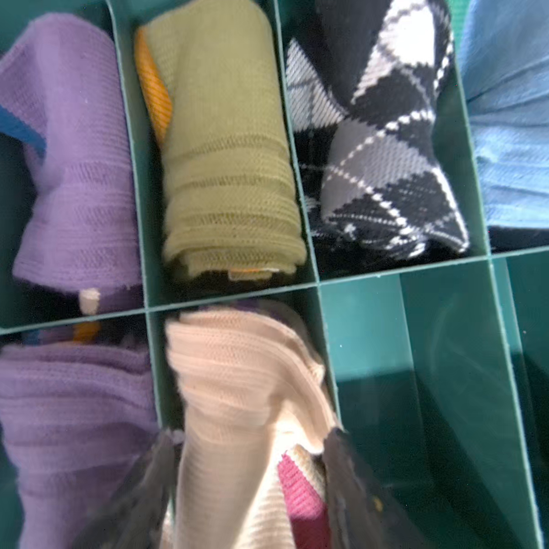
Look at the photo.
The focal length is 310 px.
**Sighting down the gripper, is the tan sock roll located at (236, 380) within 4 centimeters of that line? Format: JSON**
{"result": true}

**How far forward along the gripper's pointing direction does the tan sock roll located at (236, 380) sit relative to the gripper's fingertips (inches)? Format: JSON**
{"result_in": 0.3}

